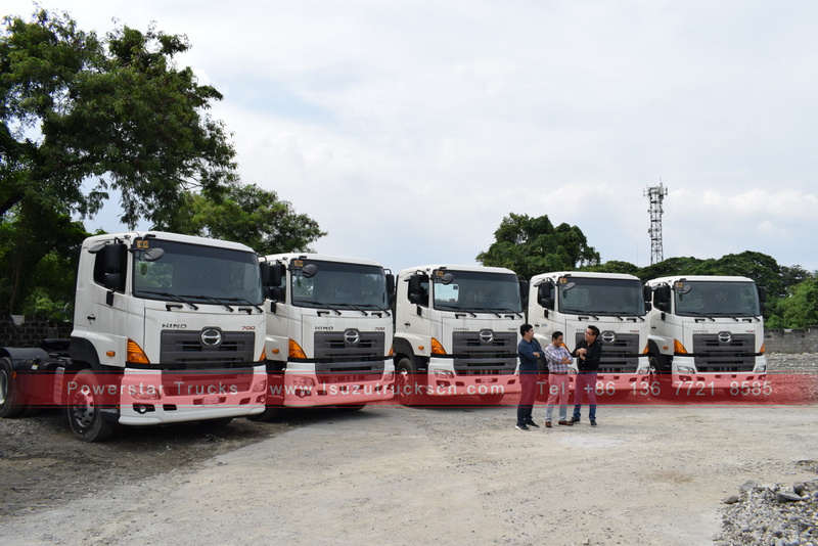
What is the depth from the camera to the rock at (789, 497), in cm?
644.9
